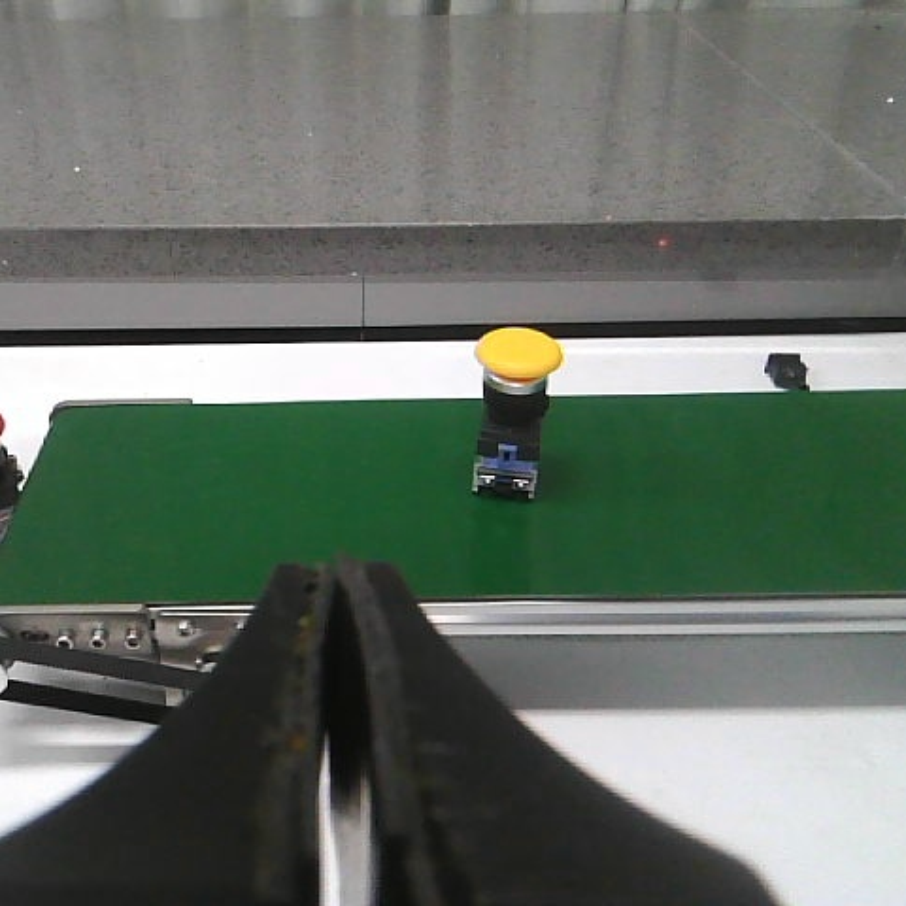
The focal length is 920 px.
Give your best guess for how wide the yellow button at (x=521, y=353) is. In centimeters, please.
Answer:
3.7 cm
What distance separates the yellow button at (x=521, y=353) from the camera (centimeters)?
Answer:
40.7 cm
